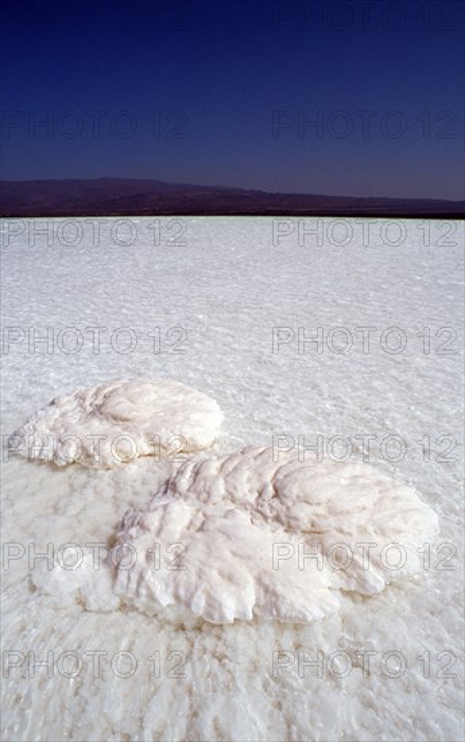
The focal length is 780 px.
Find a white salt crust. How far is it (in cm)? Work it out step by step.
Pixel: (256, 543)
Edge pixels: (35, 578), (434, 516)
Size in the image = sqrt((434 - 35)^2 + (578 - 516)^2) = 404 px
True size ≈ 70.0 cm
Depth = focal length * true size / size in the image = 780 * 70.0 / 404 = 135.1 cm
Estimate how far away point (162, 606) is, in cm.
126.9
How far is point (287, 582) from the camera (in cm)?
126.5
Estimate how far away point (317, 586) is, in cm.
128.0
